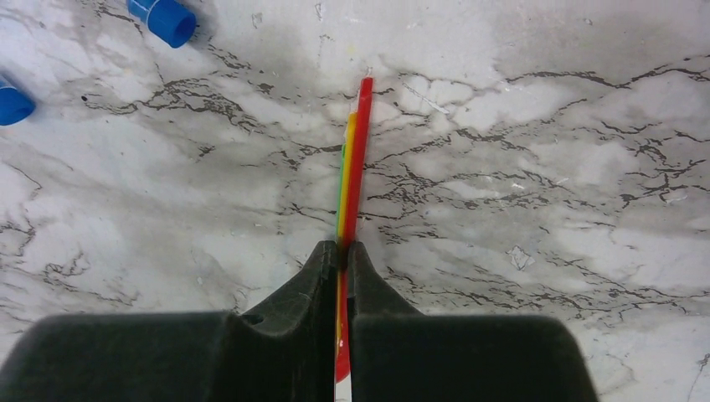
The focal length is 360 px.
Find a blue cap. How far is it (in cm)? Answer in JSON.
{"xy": [16, 104], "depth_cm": 13.4}
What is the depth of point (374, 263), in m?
0.155
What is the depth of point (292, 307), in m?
0.080
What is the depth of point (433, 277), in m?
0.155
